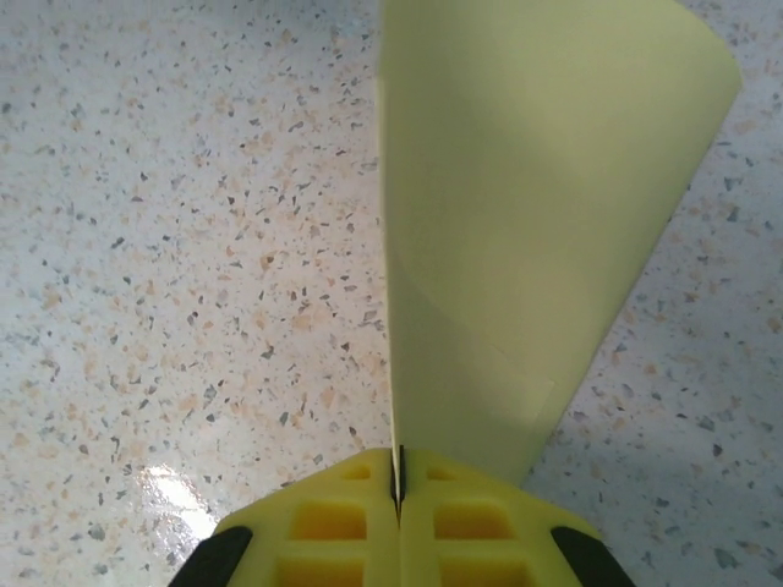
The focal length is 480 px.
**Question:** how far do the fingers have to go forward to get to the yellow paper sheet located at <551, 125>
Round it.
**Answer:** 7 cm

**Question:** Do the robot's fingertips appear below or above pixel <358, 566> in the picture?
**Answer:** above

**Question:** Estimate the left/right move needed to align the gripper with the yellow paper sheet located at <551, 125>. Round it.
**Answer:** 4 cm to the right

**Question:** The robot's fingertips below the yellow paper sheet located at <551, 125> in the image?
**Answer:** yes

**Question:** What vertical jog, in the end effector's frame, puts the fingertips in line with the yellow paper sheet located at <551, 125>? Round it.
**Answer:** 6 cm up

